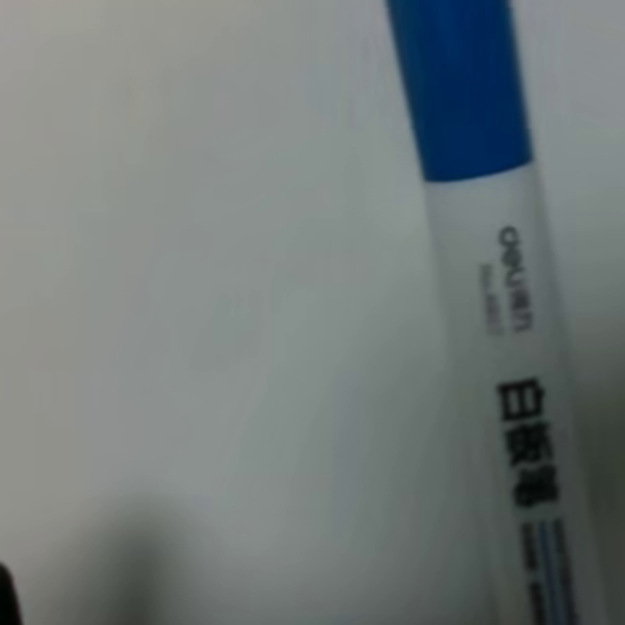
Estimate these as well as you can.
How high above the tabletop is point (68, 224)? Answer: It's 0.000 m up.
